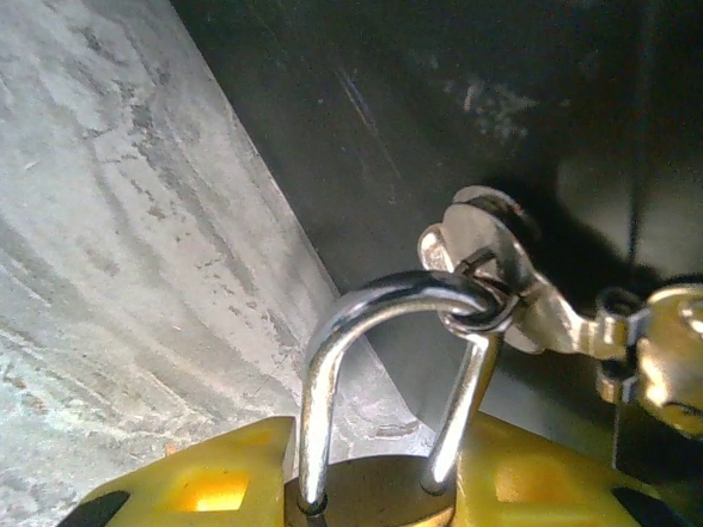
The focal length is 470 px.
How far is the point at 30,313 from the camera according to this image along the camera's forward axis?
76 mm

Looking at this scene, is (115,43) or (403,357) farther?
(403,357)

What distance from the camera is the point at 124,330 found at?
0.09 meters

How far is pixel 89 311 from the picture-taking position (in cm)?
8.2

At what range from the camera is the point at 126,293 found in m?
0.09

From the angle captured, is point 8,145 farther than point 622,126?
Yes

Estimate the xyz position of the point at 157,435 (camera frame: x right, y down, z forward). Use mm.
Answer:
(-42, 37, 100)

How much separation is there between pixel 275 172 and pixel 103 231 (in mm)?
33

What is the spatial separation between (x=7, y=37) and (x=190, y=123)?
27 mm

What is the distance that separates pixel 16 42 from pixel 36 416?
61 mm

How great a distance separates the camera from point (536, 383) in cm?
7.8

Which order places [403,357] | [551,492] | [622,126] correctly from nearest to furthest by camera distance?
[622,126]
[551,492]
[403,357]

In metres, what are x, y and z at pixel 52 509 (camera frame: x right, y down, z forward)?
(-0.058, 0.048, 0.090)

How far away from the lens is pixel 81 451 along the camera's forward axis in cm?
9.0

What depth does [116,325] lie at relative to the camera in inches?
3.38

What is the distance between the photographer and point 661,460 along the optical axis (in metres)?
0.06

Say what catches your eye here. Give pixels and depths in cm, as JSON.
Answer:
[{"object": "bench", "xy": [90, 215], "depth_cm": 7.6}]
